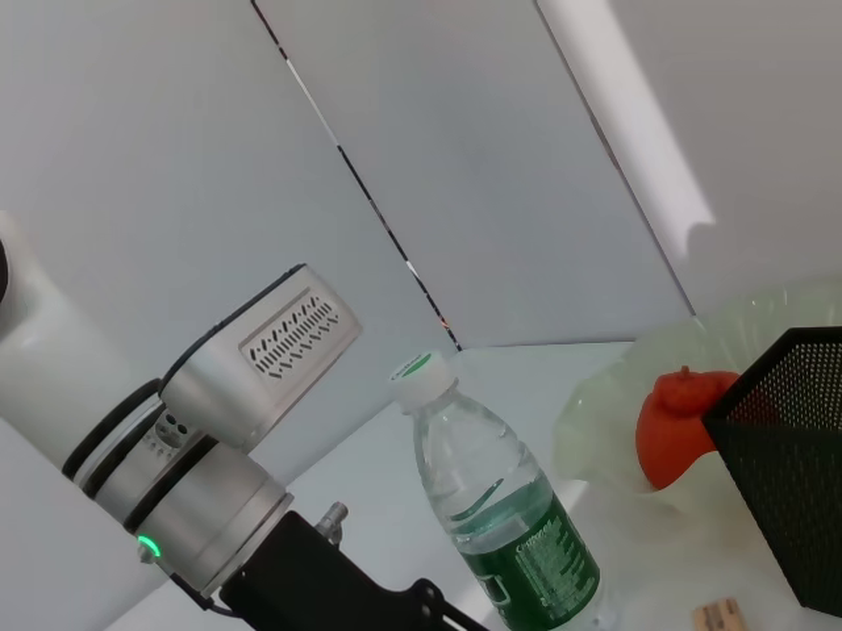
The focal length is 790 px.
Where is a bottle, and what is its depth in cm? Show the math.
Location: (507, 525)
Edges: (444, 529), (543, 472)
Apparent size = √((543 - 444)² + (529 - 472)²) = 114 px
Actual size ≈ 5.9 cm
Distance from the camera = focal length · actual size / apparent size = 790 · 5.9 / 114 = 40.9 cm
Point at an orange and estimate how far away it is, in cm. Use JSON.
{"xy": [683, 421], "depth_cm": 47.4}
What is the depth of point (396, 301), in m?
1.002
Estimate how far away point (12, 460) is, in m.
0.813
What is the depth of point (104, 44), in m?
0.851
